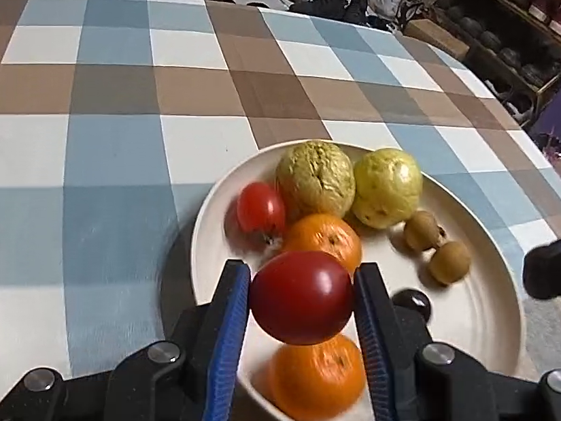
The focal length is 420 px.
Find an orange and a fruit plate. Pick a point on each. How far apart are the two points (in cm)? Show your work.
Orange: pixel (329, 234), depth: about 20.4 cm
Fruit plate: pixel (480, 310), depth: about 23.9 cm
Offset across the image: about 11.7 cm
Depth offset = 23.9 - 20.4 = 3.5 cm
Distance = sqrt(offset across the image^2 + depth offset^2) = sqrt(11.7^2 + 3.5^2) = 12.2 cm
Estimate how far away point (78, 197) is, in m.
0.211
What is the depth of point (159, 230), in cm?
21.7
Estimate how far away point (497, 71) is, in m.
1.549
